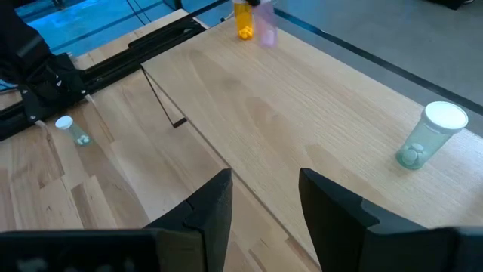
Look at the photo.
how far ahead along the gripper direction is the teal bottle near column 427, row 135
Measure in inches. No need to be exact. Return JSON.
Answer: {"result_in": 3}
In this picture, the orange bottle near column 243, row 18 is left of the gripper or right? Return JSON.
Answer: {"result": "left"}
What's the gripper-frame vertical offset between the gripper's line and the orange bottle near column 243, row 18? Measure in inches. No need to be exact. Return JSON. Use signs: + is down.
Answer: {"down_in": -4}
how much left or right till im lined up with the teal bottle near column 427, row 135
Measure in inches. No need to be exact. Return JSON. Use signs: + is right.
Answer: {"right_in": 5}
how much further does the gripper need to advance to be level with the orange bottle near column 243, row 18
Measure in inches. No need to be exact. Return JSON.
Answer: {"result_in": 11}
